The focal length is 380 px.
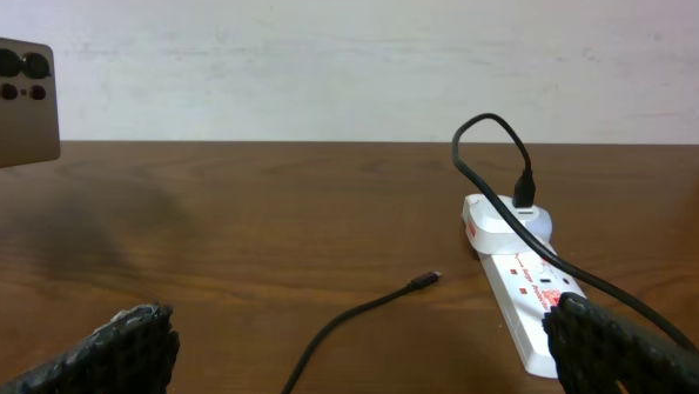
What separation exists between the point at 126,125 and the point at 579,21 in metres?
0.70

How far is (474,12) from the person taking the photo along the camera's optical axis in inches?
20.68

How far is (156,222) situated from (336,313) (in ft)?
0.80

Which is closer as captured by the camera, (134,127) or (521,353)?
(521,353)

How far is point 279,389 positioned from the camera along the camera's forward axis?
254mm

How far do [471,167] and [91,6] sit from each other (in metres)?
0.58

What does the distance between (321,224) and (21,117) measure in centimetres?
26.5

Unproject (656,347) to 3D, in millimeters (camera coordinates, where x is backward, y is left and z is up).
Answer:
(-64, -53, -26)

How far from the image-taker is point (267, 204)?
0.46 meters

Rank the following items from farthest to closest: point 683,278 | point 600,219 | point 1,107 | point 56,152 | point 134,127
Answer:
point 134,127
point 600,219
point 683,278
point 56,152
point 1,107

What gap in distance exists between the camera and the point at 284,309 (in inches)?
12.40

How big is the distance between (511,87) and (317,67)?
294 millimetres

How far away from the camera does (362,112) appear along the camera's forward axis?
59.8 cm

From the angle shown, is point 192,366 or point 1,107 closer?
point 1,107

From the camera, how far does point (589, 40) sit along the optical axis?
53.9cm

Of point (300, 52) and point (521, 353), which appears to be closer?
point (521, 353)

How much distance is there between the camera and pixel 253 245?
1.274 feet

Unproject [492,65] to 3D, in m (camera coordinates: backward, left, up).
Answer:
(-0.559, -0.212, 0.194)

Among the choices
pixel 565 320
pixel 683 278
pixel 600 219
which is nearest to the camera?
pixel 565 320

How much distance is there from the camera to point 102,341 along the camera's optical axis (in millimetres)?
74

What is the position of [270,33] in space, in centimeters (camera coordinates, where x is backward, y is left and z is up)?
(-54.4, 11.2, 23.4)

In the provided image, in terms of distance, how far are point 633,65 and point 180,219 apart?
0.66 m

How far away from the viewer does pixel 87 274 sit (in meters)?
0.35
